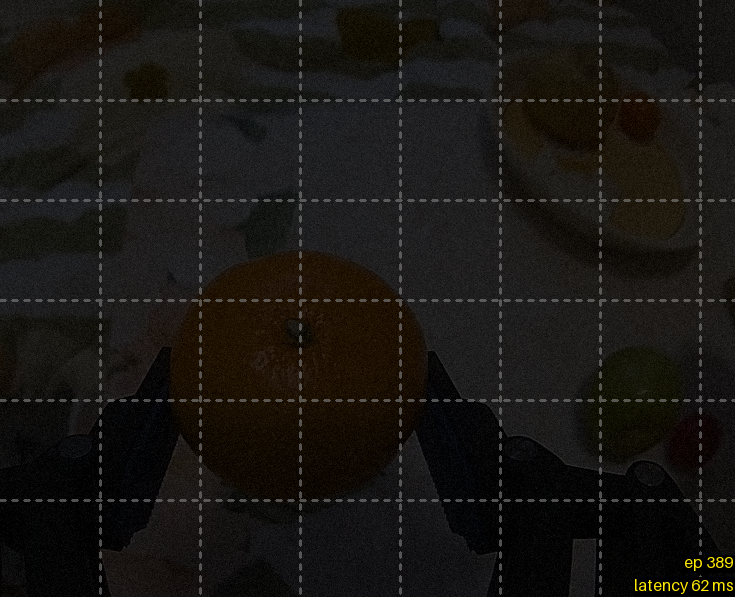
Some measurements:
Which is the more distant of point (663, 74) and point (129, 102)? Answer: point (663, 74)
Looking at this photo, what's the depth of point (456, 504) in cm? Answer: 8.2 centimeters
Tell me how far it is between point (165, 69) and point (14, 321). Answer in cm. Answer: 40.2 centimeters
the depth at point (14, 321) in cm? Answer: 40.2 centimeters
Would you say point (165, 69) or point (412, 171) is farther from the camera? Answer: point (165, 69)
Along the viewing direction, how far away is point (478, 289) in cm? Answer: 25.3 centimeters
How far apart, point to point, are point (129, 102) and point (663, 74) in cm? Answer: 98.3 centimeters
